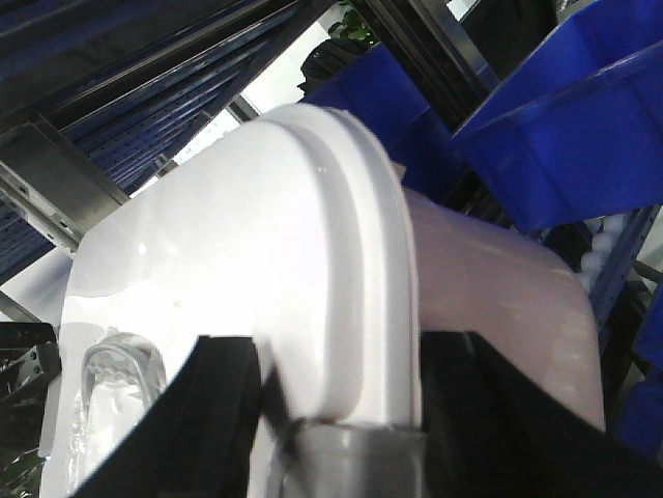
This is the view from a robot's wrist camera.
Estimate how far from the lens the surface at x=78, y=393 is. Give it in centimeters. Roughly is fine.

Looks like 22 cm.

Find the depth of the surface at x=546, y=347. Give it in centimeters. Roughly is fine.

Its depth is about 17 cm.

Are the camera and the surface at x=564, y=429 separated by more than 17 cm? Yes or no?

no

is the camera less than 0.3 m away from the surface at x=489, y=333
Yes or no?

yes

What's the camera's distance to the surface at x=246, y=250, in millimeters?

139 mm, roughly.

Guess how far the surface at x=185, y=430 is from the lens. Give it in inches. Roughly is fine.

Looks like 3 in.

